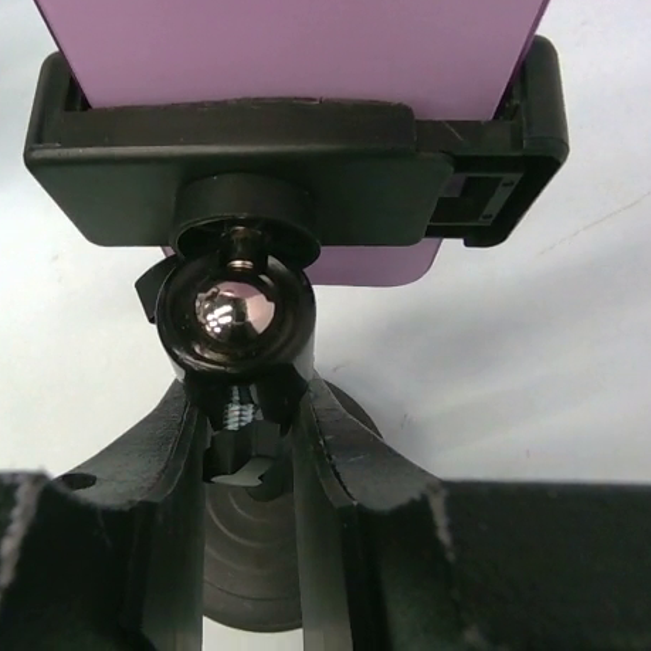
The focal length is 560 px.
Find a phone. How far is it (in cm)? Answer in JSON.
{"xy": [294, 27], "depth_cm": 8.3}
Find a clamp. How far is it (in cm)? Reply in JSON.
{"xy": [294, 155], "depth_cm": 9.0}
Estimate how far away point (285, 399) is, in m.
0.11
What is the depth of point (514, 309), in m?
0.27
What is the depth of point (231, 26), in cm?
8.4
